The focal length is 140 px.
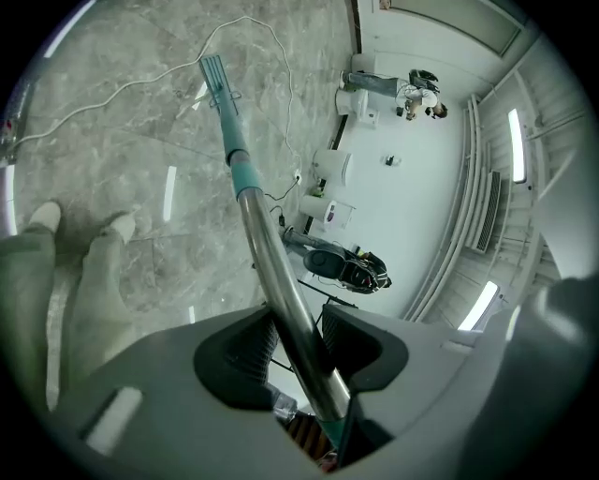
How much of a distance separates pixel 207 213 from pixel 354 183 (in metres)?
2.407

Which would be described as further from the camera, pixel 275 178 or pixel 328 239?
pixel 328 239

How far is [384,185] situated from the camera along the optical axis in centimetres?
218.3

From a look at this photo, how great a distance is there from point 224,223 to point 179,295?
1.737 feet

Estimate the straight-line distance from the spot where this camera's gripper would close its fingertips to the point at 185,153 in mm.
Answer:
730

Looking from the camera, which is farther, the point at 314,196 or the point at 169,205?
the point at 314,196

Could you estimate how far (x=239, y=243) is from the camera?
1.063 m

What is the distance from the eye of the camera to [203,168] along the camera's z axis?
22.26 inches

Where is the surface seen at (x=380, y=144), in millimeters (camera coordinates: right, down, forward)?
(1482, -1711, 2082)

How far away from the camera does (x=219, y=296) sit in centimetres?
104.3

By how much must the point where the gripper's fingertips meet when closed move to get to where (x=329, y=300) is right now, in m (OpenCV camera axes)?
(0.324, 0.604, 1.311)

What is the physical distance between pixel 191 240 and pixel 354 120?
3223 mm

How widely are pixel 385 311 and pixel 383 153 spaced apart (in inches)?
119.48

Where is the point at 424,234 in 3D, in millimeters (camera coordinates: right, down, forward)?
(2230, -73, 2028)

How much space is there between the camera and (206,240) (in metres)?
0.752

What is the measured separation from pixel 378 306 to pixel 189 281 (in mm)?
3050

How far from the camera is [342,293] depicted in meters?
2.693

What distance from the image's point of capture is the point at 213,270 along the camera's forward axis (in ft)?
2.941

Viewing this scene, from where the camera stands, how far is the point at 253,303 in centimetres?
178.0

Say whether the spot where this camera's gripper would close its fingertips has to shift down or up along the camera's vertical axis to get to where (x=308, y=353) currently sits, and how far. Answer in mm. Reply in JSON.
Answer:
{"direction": "down", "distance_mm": 29}

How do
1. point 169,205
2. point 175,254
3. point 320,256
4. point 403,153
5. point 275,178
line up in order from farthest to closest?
point 403,153
point 320,256
point 275,178
point 175,254
point 169,205

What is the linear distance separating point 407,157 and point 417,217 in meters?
1.104

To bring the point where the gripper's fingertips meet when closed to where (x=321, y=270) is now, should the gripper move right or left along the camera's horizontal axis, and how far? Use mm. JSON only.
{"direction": "right", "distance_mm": 249}

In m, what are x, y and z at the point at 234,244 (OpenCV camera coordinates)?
(-0.486, 0.040, 1.014)

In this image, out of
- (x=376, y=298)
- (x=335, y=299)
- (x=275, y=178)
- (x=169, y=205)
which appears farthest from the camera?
(x=376, y=298)

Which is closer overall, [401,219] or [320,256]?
[320,256]

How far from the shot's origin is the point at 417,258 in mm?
2115
